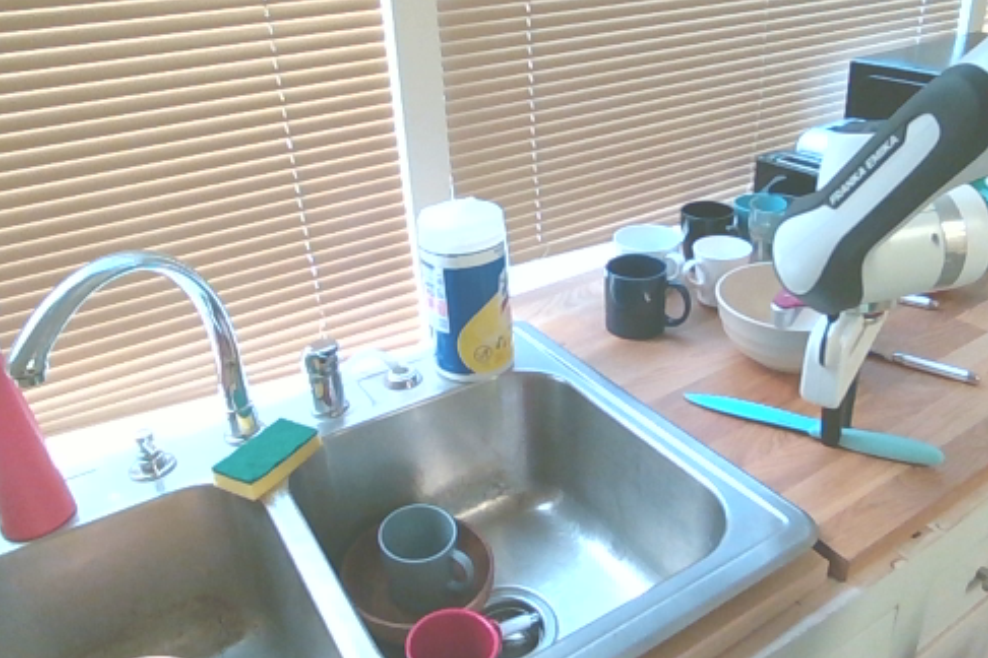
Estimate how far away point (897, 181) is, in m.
0.554
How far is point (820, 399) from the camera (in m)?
0.759
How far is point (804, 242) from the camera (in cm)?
64.4
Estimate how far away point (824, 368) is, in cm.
74.8
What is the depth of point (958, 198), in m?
0.653
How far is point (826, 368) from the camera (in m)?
0.747
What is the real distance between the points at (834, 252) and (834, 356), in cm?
16.2
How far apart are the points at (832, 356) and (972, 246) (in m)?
0.158
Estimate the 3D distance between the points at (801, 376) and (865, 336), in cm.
10.1
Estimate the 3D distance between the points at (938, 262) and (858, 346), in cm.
17.4
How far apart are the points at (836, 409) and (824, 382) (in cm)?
10.6
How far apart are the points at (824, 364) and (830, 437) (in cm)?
15.9
